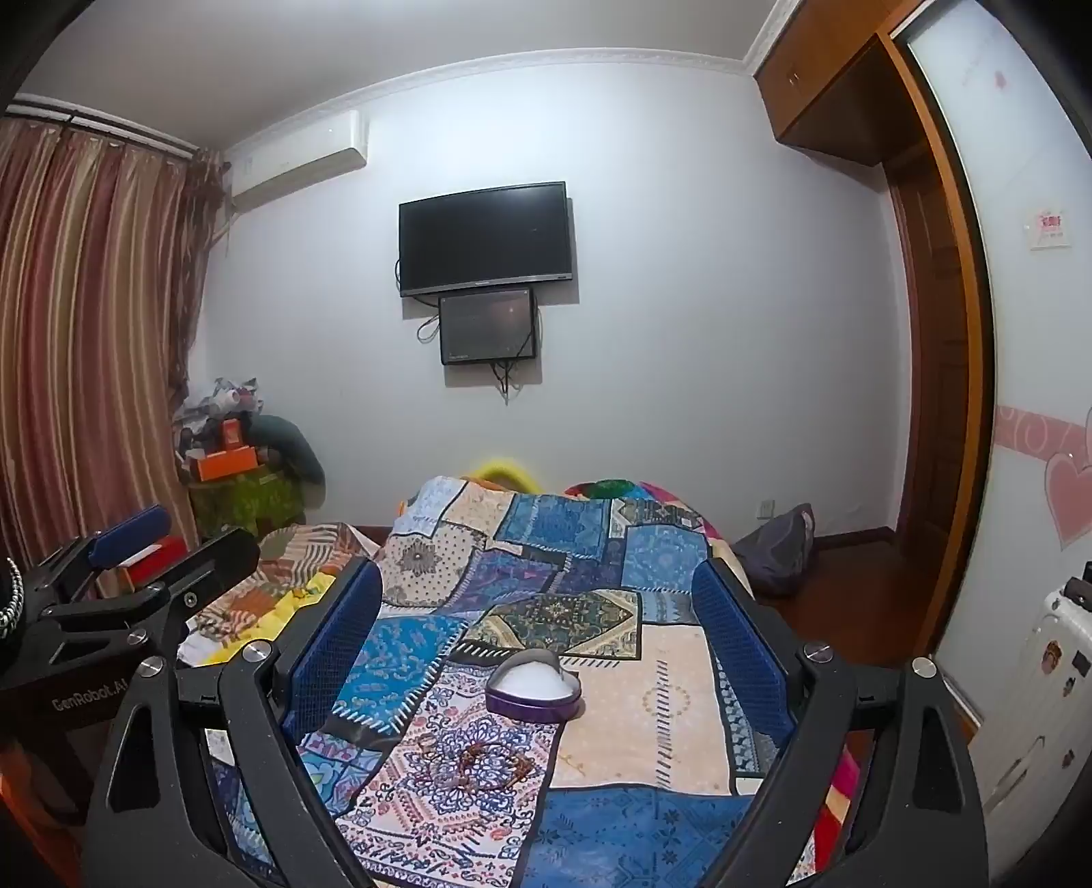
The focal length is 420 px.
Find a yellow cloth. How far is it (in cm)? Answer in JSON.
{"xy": [267, 627], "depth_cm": 64.9}
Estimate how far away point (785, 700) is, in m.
0.064
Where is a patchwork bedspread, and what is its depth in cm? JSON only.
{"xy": [441, 790], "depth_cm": 28.1}
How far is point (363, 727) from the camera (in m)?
0.360
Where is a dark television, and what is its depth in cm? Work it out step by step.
Location: (483, 328)
Endpoints: (439, 330), (534, 323)
Size in the image = √((534 − 439)² + (330 − 323)²) = 95 px
Actual size ≈ 38.8 cm
Depth = focal length × actual size / size in the image = 420 × 38.8 / 95 = 171.5 cm
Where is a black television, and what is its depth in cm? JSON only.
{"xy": [495, 236], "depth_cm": 156.2}
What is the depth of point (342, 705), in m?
0.382
